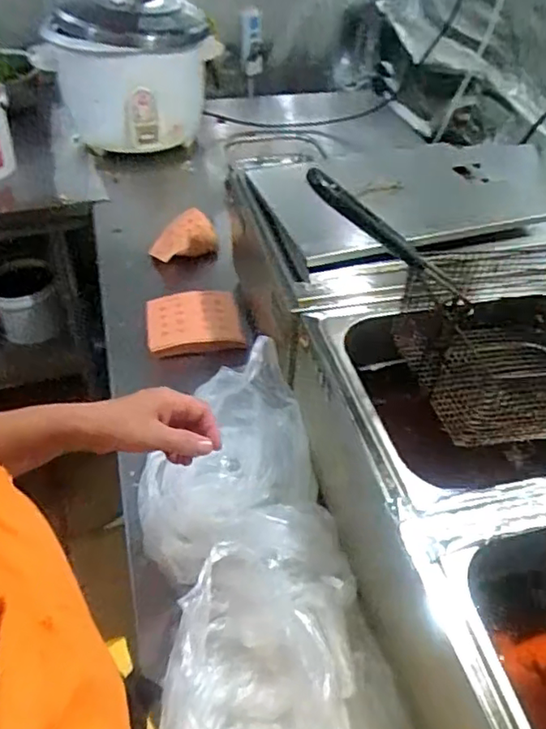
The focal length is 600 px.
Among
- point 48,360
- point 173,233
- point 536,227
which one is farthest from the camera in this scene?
point 48,360

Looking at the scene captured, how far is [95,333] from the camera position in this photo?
1.677 metres

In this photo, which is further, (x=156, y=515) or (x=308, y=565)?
(x=156, y=515)

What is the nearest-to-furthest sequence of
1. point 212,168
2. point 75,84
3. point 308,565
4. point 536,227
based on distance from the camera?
point 308,565 → point 536,227 → point 75,84 → point 212,168

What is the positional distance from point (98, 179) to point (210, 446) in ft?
3.392

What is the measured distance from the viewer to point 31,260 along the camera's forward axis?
155.6cm

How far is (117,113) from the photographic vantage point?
4.395ft

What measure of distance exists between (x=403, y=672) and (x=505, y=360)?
0.341 m

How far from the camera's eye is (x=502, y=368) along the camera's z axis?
66.5cm

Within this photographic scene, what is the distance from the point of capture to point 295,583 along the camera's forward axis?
1.941 feet

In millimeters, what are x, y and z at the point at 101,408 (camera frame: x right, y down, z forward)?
(-154, 40, 535)

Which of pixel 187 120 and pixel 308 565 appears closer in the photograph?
pixel 308 565

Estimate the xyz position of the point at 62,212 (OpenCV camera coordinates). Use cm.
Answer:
(-44.9, -32.4, 129.4)

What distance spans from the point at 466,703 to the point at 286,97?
155.7 cm

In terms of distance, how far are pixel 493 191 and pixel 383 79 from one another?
1221 millimetres

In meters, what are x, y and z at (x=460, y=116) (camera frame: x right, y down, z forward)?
(0.481, -0.634, 1.580)

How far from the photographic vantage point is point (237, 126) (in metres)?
1.524

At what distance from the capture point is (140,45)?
120.7 cm

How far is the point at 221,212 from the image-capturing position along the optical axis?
1485 millimetres

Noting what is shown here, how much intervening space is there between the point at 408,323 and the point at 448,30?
45.93 inches

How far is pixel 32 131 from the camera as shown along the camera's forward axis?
1608 millimetres

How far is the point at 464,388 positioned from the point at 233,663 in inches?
14.80

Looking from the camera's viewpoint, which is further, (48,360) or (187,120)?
(48,360)
